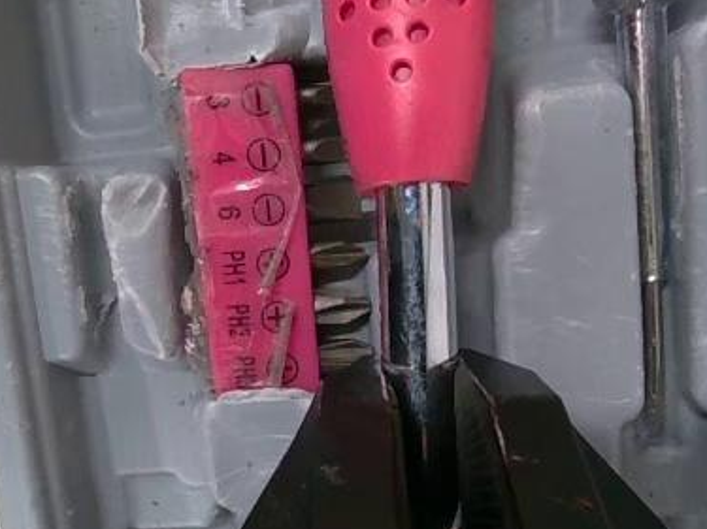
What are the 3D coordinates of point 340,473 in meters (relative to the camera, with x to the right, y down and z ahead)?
(-0.001, 0.020, 0.069)

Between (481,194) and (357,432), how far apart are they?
0.05 meters

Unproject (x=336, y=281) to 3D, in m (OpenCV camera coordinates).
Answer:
(-0.003, 0.003, 0.115)

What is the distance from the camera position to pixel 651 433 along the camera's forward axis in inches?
4.30

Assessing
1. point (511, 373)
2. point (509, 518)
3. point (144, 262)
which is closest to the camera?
point (509, 518)

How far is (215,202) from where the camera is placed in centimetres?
11.1

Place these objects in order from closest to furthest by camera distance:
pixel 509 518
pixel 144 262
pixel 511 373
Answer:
pixel 509 518
pixel 511 373
pixel 144 262

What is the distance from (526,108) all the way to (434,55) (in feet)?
0.07

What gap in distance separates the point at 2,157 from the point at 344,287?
0.06 metres

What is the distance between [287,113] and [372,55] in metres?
0.02

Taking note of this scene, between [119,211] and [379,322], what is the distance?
45 millimetres

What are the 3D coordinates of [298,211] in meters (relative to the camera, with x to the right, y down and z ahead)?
(-0.008, -0.008, 0.110)

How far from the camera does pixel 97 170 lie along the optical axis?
118 millimetres

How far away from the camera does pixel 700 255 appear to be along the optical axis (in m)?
0.10

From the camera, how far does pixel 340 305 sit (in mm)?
113

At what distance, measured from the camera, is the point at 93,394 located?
123mm

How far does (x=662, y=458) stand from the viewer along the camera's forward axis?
109mm

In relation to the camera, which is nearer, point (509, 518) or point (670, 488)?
point (509, 518)

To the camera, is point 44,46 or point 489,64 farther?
point 44,46

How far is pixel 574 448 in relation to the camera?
71mm

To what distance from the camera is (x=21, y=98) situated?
0.12 metres

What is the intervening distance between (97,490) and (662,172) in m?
0.10

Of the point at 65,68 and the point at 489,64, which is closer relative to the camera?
the point at 489,64
